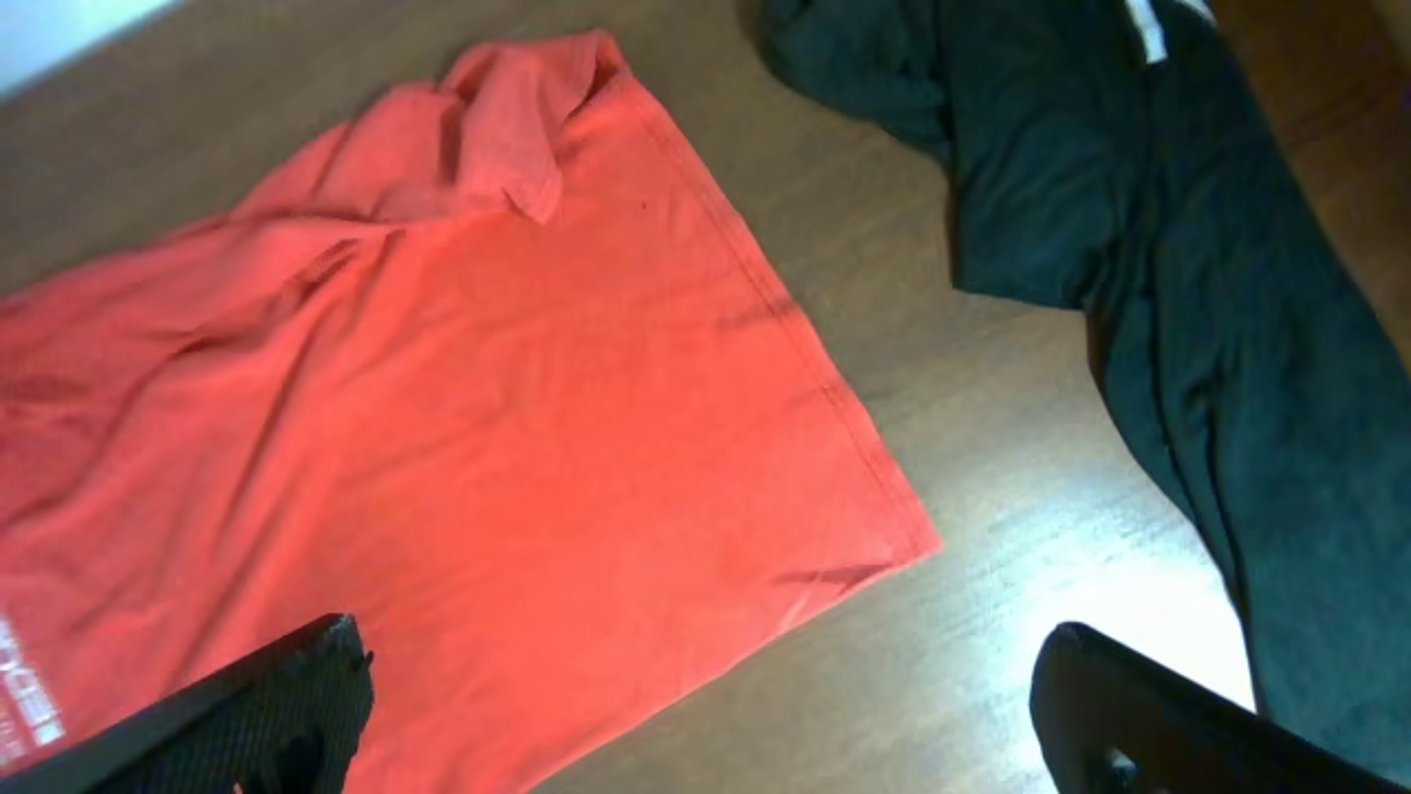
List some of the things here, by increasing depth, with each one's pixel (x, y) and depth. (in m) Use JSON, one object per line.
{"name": "dark green cloth", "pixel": [1237, 360], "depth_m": 0.423}
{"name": "red cloth", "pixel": [492, 373], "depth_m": 0.432}

